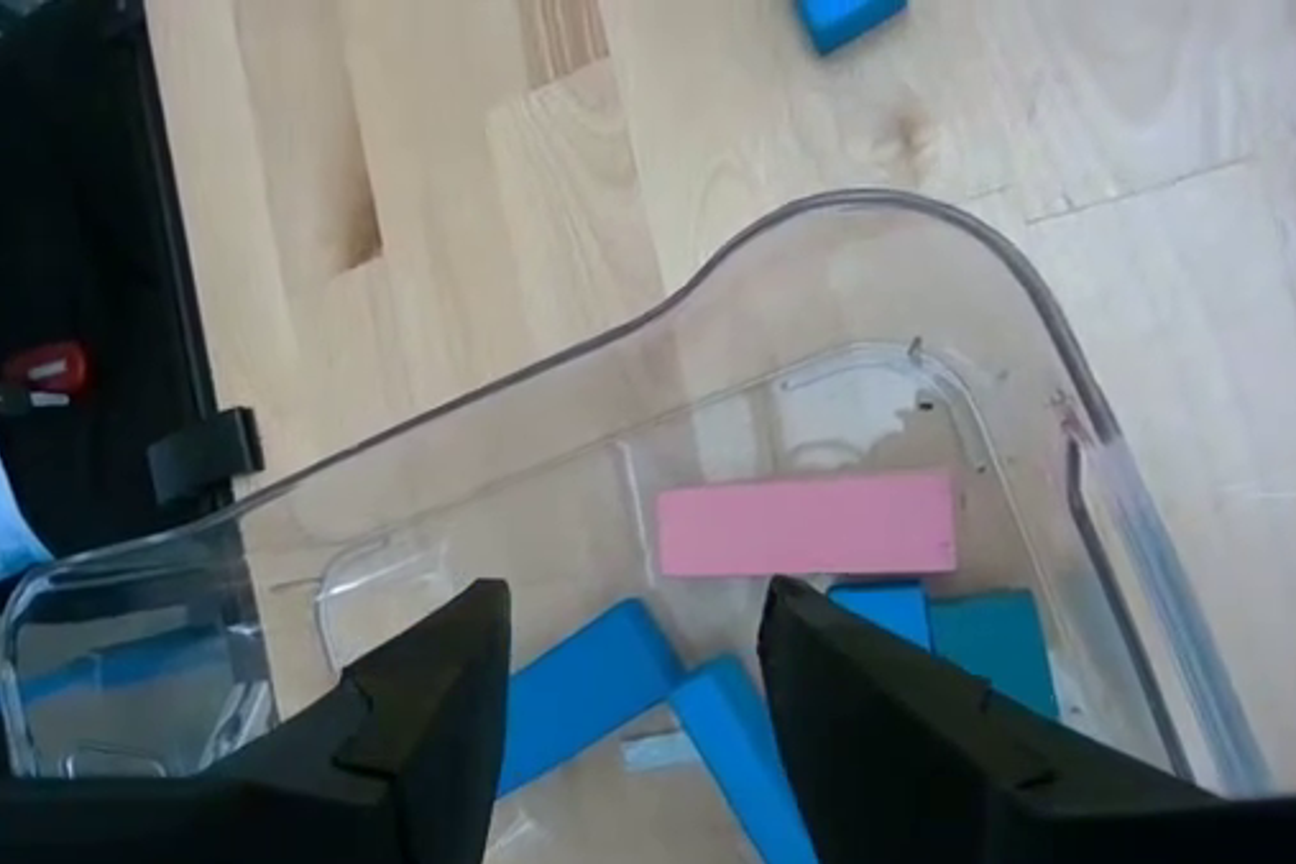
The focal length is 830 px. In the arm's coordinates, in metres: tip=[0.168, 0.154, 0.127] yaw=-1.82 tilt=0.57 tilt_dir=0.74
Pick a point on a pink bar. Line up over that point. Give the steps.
Pink bar: at (806, 522)
Going straight down, the gripper lands at: (830, 515)
Gap right in the image ≈ -0.007 m
Gap up in the image ≈ -0.002 m
Image right, in the arm's axes = (cos(yaw), sin(yaw)) = (cos(-1.82), sin(-1.82)) = (-0.247, -0.969)
Image up, in the arm's axes = (-sin(yaw), cos(yaw)) = (0.969, -0.247)
Move = gap right × image right + gap up × image up = -0.007 × (-0.247, -0.969) + (-0.002) × (0.969, -0.247) = (0.000, 0.007) m
New position = tip + move = (0.168, 0.154) + (0.000, 0.007) = (0.168, 0.161) m
Distance to move = √(0.000² + 0.007²) = 0.007 m
Lined up before the move (within 0.02 m)? 0.007 < 0.02, so yes
